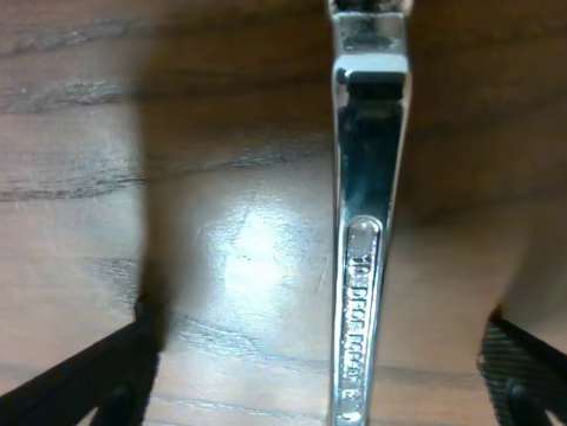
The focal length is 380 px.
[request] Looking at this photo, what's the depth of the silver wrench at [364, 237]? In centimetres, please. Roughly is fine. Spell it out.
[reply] seven centimetres
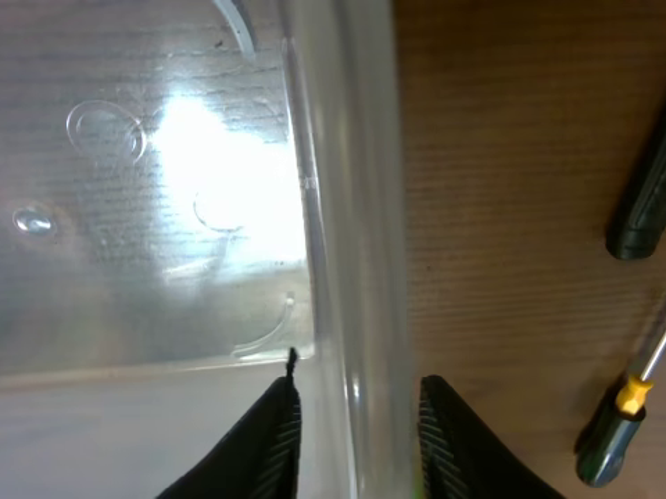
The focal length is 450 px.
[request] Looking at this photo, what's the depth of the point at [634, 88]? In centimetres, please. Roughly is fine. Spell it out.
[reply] thirteen centimetres
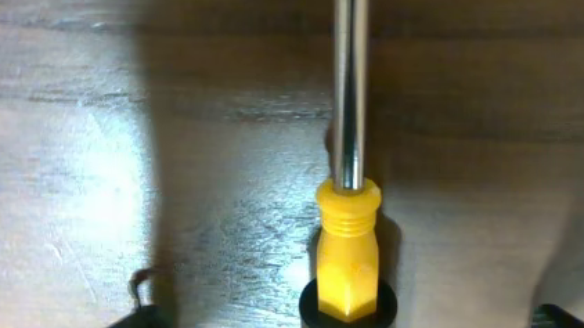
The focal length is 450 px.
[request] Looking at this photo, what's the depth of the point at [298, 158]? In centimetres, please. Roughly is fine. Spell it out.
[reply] eight centimetres
